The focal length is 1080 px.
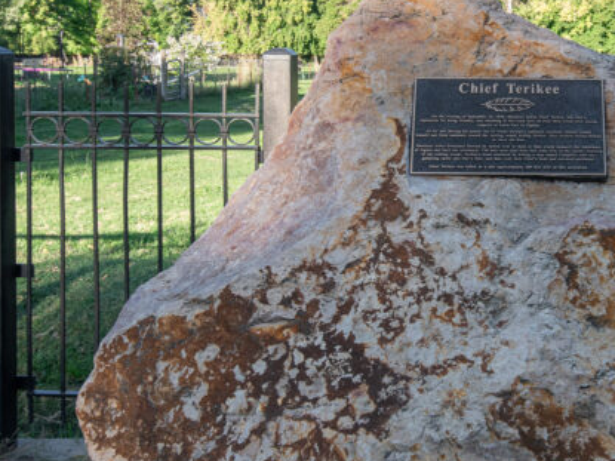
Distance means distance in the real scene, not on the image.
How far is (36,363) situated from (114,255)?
9.36 feet

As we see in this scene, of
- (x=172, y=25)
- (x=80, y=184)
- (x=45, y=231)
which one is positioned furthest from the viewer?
(x=172, y=25)

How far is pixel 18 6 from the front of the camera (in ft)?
194

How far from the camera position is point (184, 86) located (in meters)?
41.2

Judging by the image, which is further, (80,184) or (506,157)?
(80,184)

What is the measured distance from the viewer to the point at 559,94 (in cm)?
418

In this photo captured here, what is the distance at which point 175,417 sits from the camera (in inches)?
148

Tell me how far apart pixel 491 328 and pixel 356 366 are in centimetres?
48

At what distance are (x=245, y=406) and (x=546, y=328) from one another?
106cm

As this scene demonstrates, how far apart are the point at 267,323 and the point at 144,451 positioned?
1.93 ft

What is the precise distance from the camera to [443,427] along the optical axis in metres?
3.60

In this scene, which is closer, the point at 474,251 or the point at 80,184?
the point at 474,251

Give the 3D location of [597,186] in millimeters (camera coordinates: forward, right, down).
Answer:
(3996, 1102, -171)

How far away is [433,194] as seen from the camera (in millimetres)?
3998

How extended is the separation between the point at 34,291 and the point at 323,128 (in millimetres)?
5047

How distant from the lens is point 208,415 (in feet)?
12.3

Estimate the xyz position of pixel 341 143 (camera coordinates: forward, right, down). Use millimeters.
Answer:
(4225, 136, -340)

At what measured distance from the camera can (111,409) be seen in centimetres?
382

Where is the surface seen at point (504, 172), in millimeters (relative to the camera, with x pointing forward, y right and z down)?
(4043, 747, -221)

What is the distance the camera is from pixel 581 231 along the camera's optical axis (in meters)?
3.79

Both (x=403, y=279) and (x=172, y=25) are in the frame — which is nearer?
(x=403, y=279)

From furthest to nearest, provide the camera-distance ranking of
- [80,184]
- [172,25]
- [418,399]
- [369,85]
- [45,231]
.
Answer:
[172,25]
[80,184]
[45,231]
[369,85]
[418,399]

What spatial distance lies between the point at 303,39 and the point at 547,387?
4808cm
